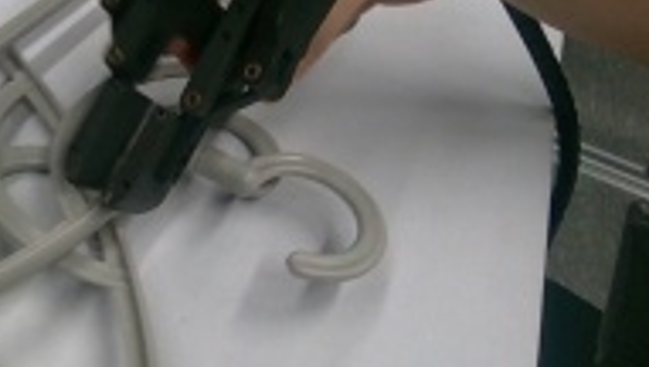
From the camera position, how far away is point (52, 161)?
28.7 centimetres

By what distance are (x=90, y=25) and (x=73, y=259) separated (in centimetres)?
16.0

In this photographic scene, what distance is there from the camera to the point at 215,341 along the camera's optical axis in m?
0.267

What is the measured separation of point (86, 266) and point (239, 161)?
0.086m

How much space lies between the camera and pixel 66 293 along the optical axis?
0.849 ft

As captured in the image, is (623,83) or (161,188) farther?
(623,83)

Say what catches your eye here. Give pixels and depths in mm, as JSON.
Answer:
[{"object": "hook", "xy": [375, 236], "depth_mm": 305}]

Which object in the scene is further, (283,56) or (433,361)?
(433,361)

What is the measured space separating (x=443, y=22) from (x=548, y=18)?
12.5 centimetres

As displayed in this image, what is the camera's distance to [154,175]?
0.248 metres

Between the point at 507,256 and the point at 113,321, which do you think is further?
the point at 507,256

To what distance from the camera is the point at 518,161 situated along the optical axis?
0.390 metres

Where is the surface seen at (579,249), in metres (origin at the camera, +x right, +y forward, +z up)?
(0.399, 1.293, -0.107)

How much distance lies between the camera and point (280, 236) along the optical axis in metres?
0.311

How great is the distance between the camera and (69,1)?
369 mm

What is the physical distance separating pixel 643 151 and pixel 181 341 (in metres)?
1.437

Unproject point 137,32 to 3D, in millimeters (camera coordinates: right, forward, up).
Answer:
(-67, 256, 54)

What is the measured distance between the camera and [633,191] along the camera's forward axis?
4.722 ft
